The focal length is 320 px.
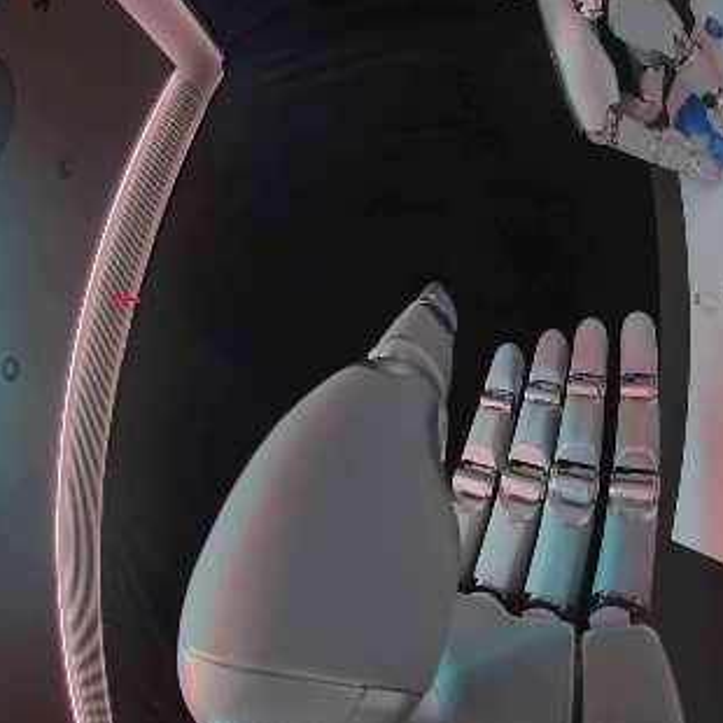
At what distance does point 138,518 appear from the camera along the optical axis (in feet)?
3.002

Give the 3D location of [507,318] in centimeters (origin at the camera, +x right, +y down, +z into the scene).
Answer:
(27.3, -7.0, 56.4)

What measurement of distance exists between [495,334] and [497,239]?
17.2 cm

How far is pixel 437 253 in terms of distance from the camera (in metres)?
0.661

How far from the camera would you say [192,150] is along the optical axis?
1313mm

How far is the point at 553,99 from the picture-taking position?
627mm

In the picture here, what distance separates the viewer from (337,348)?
0.713 metres

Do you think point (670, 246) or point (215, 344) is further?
point (215, 344)

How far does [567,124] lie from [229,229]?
1001mm

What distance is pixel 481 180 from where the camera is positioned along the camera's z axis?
65.7 cm

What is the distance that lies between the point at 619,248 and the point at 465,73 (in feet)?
1.953

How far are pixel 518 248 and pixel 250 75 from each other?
4.684 ft

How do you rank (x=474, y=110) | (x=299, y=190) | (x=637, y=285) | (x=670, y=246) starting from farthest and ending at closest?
(x=299, y=190) > (x=474, y=110) > (x=637, y=285) > (x=670, y=246)

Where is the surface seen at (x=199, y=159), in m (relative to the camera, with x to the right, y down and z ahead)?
(-0.729, -0.720, 1.244)

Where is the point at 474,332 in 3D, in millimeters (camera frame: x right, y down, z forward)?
(215, -48, 587)

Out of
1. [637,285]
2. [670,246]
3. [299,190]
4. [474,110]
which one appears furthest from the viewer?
[299,190]

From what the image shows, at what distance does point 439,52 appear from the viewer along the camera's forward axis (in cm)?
82.0

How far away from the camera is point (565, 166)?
0.576m

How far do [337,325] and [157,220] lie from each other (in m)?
1.113

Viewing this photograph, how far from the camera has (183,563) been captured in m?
0.796

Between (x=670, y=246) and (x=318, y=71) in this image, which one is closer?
(x=670, y=246)

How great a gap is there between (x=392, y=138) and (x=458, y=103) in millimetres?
193

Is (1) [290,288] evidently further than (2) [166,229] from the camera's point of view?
No
